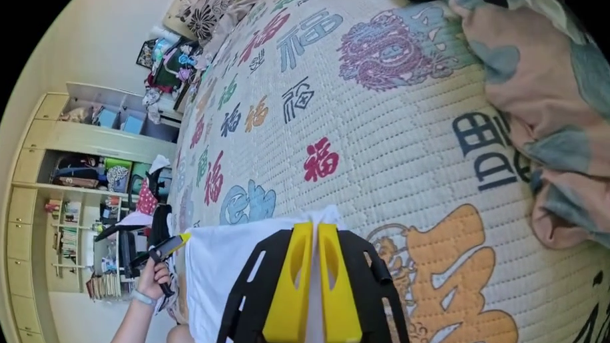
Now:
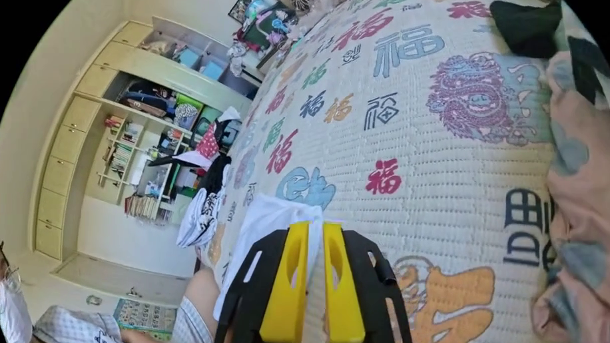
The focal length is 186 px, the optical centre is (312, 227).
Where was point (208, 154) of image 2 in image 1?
[149, 210]
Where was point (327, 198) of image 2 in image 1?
[271, 205]
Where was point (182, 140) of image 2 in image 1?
[121, 204]
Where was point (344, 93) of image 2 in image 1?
[258, 98]
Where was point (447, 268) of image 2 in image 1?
[423, 223]
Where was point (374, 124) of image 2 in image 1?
[294, 113]
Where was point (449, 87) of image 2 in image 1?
[358, 52]
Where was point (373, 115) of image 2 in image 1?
[290, 106]
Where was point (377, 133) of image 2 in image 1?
[300, 121]
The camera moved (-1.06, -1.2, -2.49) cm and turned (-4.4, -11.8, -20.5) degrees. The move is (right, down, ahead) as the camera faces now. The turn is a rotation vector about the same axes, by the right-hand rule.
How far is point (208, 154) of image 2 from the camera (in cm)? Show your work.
Same point in image 1: (149, 210)
Lens distortion: too large to triangulate
Depth: about 114.0 cm
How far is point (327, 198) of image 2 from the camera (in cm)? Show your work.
Same point in image 1: (271, 205)
Lens distortion: small
With the camera's turn undone = (271, 205) rotated by (4.4, 11.8, 20.5) degrees = (322, 185)
Parallax in y = 185 - 198 = -13 px
Pixels from centre = 185 - 227 = -42 px
Depth = (focal length * move down - pixels from centre * move ahead) / parallax = (186 * (-1.2) - (-42) * (-2.49)) / (-13) = (-223.2 - 104.58) / (-13) = -327.78 / (-13) = 25.2 cm
